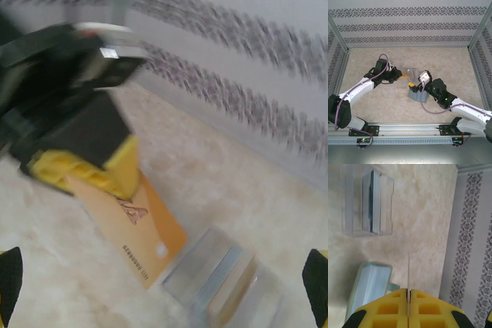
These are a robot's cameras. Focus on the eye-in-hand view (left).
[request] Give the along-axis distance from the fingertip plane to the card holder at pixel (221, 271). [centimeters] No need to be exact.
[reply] 14 centimeters
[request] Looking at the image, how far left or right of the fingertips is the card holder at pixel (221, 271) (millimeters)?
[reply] right 60 millimeters
